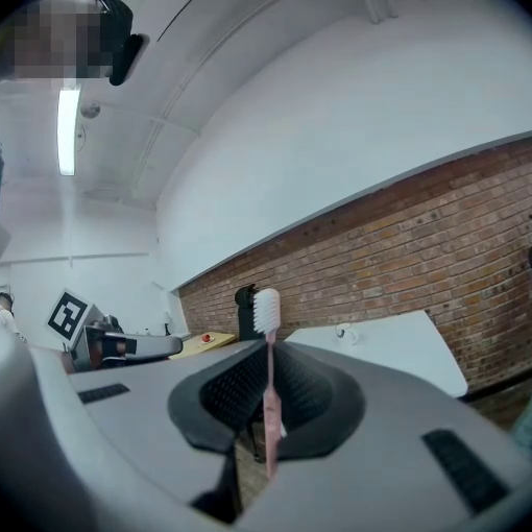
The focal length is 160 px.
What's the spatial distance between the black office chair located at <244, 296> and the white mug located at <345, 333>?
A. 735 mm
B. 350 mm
A
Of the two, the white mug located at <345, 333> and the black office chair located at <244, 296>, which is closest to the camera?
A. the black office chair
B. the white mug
B
